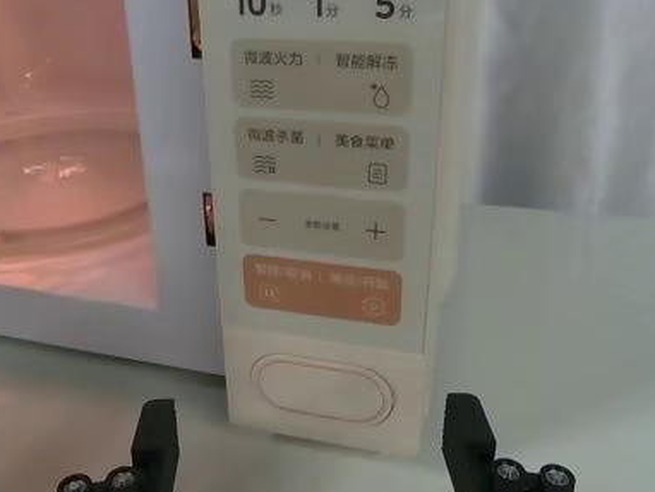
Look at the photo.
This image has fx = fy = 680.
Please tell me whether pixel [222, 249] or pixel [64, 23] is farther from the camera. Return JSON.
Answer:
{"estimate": "pixel [64, 23]"}
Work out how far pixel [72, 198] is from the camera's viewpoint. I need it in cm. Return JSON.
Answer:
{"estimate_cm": 40.3}
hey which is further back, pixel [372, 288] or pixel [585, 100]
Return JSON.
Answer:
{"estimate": "pixel [585, 100]"}
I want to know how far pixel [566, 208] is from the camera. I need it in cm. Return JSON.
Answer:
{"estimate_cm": 58.9}
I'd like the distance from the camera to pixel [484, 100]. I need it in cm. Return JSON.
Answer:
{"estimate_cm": 56.3}
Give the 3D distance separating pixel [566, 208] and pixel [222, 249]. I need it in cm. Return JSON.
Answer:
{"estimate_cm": 41.8}
